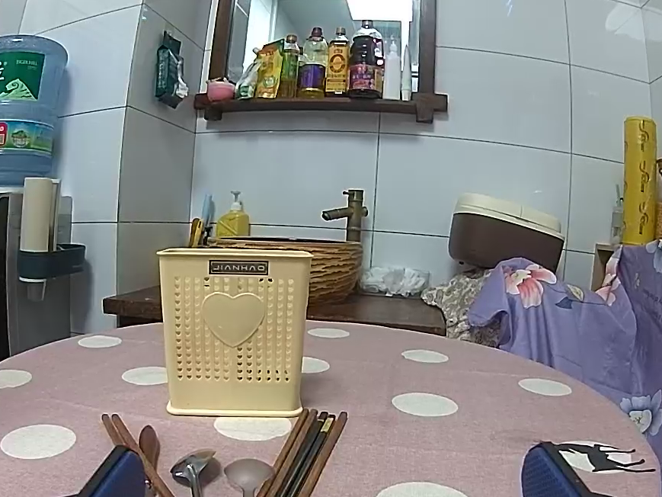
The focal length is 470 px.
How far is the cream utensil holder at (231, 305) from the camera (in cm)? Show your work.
Real span ≈ 13.0 cm
Edges: (164, 332), (304, 332)
Span in the image = 304 − 164 = 140 px
Distance from the camera = focal length × real span ÷ span in the image = 470 × 13.0 ÷ 140 = 43.6 cm
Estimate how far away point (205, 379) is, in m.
0.429
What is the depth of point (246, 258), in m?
0.407
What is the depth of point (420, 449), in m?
0.387
